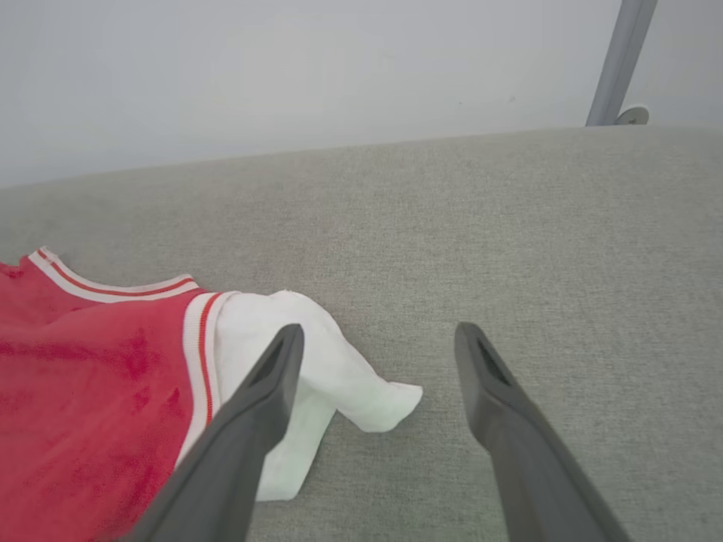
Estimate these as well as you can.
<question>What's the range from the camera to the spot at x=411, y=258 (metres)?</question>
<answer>0.262 m from the camera.</answer>
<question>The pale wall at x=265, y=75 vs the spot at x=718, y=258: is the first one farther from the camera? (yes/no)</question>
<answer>yes</answer>
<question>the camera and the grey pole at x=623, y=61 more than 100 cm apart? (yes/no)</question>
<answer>no</answer>
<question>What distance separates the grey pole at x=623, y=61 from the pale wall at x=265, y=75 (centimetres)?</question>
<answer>Best guess: 45.0 cm.</answer>
